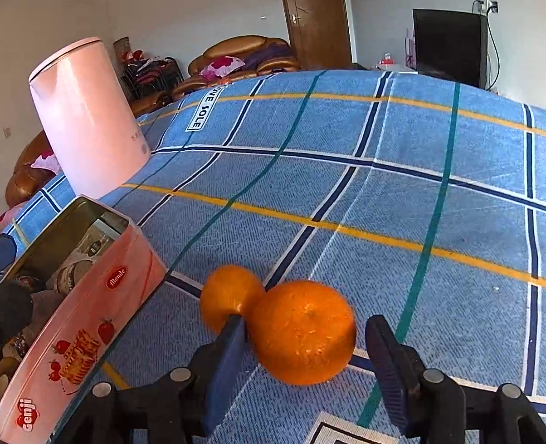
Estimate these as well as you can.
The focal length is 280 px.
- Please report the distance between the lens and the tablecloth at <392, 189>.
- 7.9 in.
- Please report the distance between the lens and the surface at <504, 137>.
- 6.9 in.
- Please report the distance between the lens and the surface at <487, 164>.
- 7.0 in.
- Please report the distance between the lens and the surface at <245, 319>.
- 4.5 in.
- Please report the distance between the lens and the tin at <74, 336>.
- 5.1 in.
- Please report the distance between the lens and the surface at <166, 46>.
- 133.0 in.
